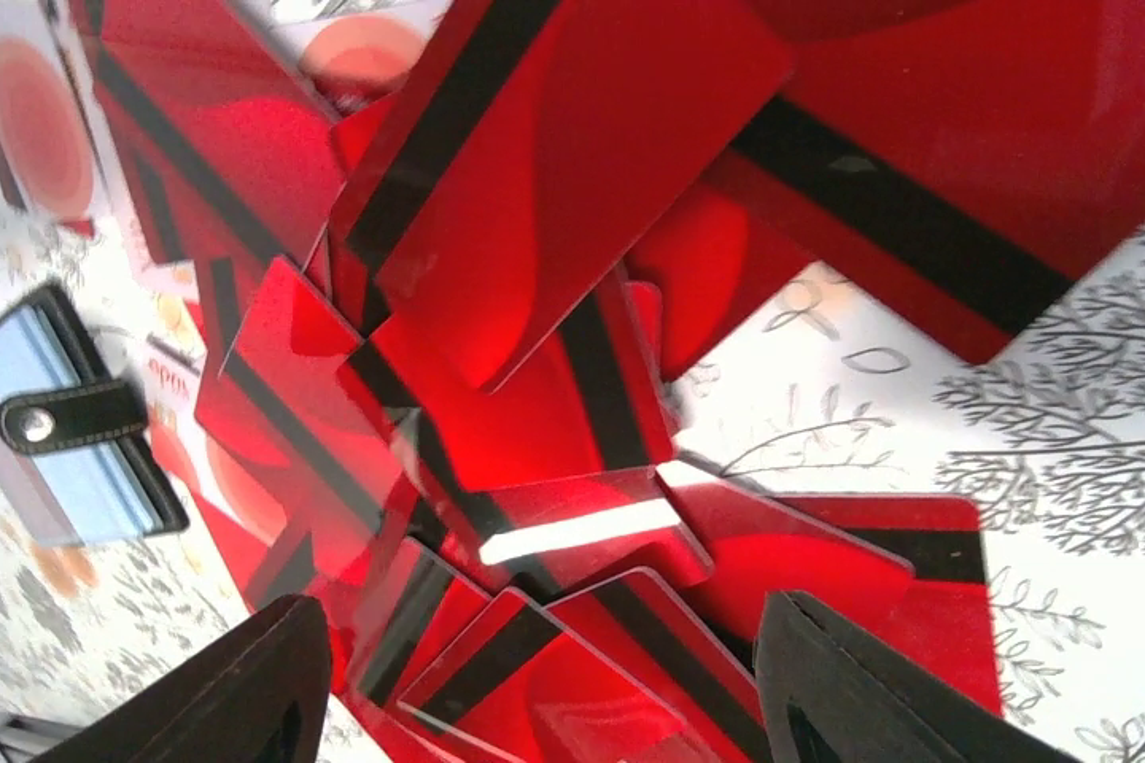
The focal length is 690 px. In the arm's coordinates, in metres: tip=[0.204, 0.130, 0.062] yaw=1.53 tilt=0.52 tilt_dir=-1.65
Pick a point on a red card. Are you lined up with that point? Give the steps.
Red card: at (517, 167)
Going straight down, the gripper lands at: (687, 458)
Offset right in the image ≈ -0.034 m
Offset up in the image ≈ 0.055 m
Image right, in the arm's axes = (cos(yaw), sin(yaw)) = (cos(1.53), sin(1.53)) = (0.041, 0.999)
Image up, in the arm's axes = (-sin(yaw), cos(yaw)) = (-0.999, 0.041)
Move = offset right × image right + offset up × image up = -0.034 × (0.041, 0.999) + 0.055 × (-0.999, 0.041) = (-0.056, -0.032) m
New position = tip + move = (0.204, 0.130) + (-0.056, -0.032) = (0.148, 0.098) m
Length of the move = √((-0.056)² + (-0.032)²) = 0.064 m
Lined up (within 0.02 m)? 0.064 ≥ 0.02, so no
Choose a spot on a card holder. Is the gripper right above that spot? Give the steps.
Card holder: at (50, 417)
Going straight down, the gripper lands at: (687, 458)
Offset right in the image ≈ -0.202 m
Offset up in the image ≈ -0.026 m (measured parallel to the ground, though from here the point appears above the landing spot)
Image right, in the arm's axes = (cos(yaw), sin(yaw)) = (cos(1.53), sin(1.53)) = (0.041, 0.999)
Image up, in the arm's axes = (-sin(yaw), cos(yaw)) = (-0.999, 0.041)
Move = offset right × image right + offset up × image up = -0.202 × (0.041, 0.999) + (-0.026) × (-0.999, 0.041) = (0.018, -0.203) m
New position = tip + move = (0.204, 0.130) + (0.018, -0.203) = (0.222, -0.073) m
Length of the move = √(0.018² + (-0.203)²) = 0.204 m
Lined up (within 0.02 m)? 0.204 ≥ 0.02, so no
